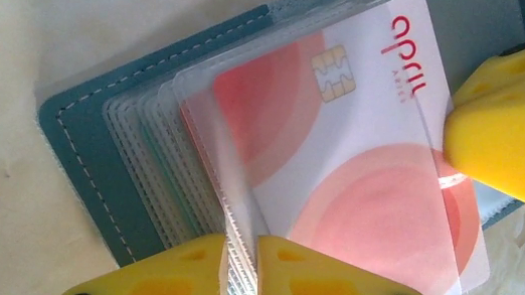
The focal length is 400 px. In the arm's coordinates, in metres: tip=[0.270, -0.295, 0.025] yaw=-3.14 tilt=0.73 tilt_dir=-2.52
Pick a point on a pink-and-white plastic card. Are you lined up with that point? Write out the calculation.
Pink-and-white plastic card: pixel (355, 147)
Going straight down, the gripper lands at: (241, 255)
Offset right in the image: about 0.025 m
Offset up in the image: about 0.026 m
Image right, in the arm's axes = (cos(yaw), sin(yaw)) = (cos(-3.14), sin(-3.14)) = (-1.000, -0.002)
Image up, in the arm's axes = (-sin(yaw), cos(yaw)) = (0.002, -1.000)
Move = offset right * image right + offset up * image up = 0.025 * (-1.000, -0.002) + 0.026 * (0.002, -1.000) = (-0.025, -0.026) m
Target = tip + move = (0.270, -0.295) + (-0.025, -0.026) = (0.245, -0.321) m
Distance to move = sqrt((-0.025)^2 + (-0.026)^2) = 0.036 m
Lined up (within 0.02 m)? 0.036 >= 0.02, so no
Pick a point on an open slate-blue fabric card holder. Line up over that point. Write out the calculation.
Open slate-blue fabric card holder: pixel (83, 147)
Going straight down, the gripper lands at: (241, 255)
Offset right in the image: about -0.033 m
Offset up in the image: about 0.027 m
Image right, in the arm's axes = (cos(yaw), sin(yaw)) = (cos(-3.14), sin(-3.14)) = (-1.000, -0.002)
Image up, in the arm's axes = (-sin(yaw), cos(yaw)) = (0.002, -1.000)
Move = offset right * image right + offset up * image up = -0.033 * (-1.000, -0.002) + 0.027 * (0.002, -1.000) = (0.033, -0.027) m
Target = tip + move = (0.270, -0.295) + (0.033, -0.027) = (0.303, -0.322) m
Distance to move = sqrt(0.033^2 + (-0.027)^2) = 0.043 m
Lined up to begin with (within 0.02 m)? 0.043 >= 0.02, so no
